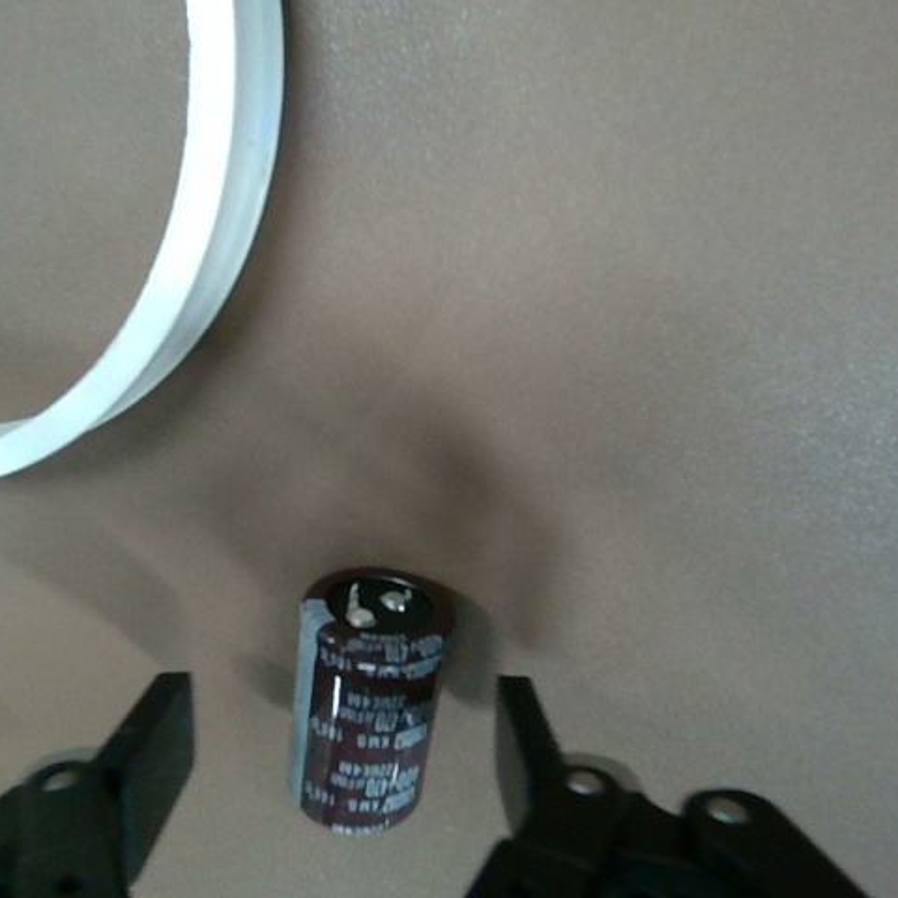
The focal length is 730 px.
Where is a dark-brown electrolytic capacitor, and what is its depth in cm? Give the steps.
Location: (373, 696)
Endpoints: (336, 831), (385, 570)
Apparent size = sqrt((385 - 336)^2 + (831 - 570)^2) = 266 px
Real size ≈ 5.3 cm
Distance = focal length * real size / apparent size = 730 * 5.3 / 266 = 14.5 cm
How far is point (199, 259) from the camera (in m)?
0.118
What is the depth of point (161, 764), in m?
0.136
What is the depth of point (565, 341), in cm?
13.5
